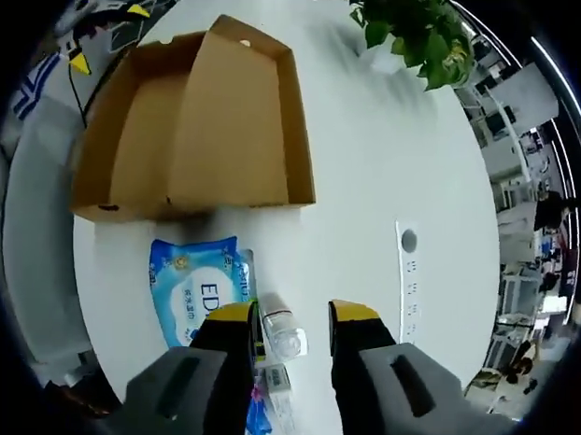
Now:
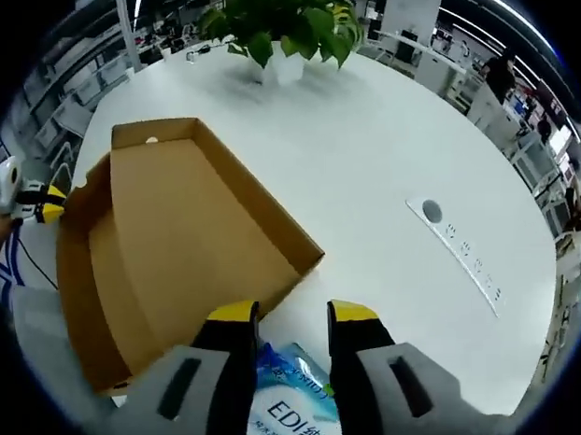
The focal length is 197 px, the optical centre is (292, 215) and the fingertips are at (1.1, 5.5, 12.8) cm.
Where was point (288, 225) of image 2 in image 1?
[305, 168]
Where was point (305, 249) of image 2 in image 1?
[304, 192]
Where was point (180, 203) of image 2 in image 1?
[242, 104]
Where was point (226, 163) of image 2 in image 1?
[290, 96]
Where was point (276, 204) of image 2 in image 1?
[307, 150]
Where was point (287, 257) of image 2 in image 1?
[288, 189]
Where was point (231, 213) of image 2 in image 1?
[272, 133]
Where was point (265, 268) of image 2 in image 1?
[269, 185]
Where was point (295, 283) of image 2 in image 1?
[277, 205]
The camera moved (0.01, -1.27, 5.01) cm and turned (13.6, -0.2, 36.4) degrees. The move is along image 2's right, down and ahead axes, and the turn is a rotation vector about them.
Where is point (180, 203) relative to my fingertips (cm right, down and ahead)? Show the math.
Same point in image 1: (242, 104)
Lens distortion: too large to triangulate
Depth by eye ≈ 19.4 cm
Right of the camera ≈ -12.4 cm
Down from the camera ≈ -1.3 cm
Offset = (right, down, depth) − fingertips = (-12.4, -1.3, 19.4) − (1.1, 5.5, 12.8) = (-13.5, -6.8, 6.6) cm
Between the fingers? no
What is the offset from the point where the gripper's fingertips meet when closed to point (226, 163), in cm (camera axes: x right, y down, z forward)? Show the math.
Same point in image 1: (290, 96)
Lens distortion: too large to triangulate
Depth by eye ≈ 24.1 cm
Right of the camera ≈ -8.6 cm
Down from the camera ≈ -6.8 cm
Offset = (right, down, depth) − fingertips = (-8.6, -6.8, 24.1) − (1.1, 5.5, 12.8) = (-9.7, -12.3, 11.3) cm
Between the fingers? no
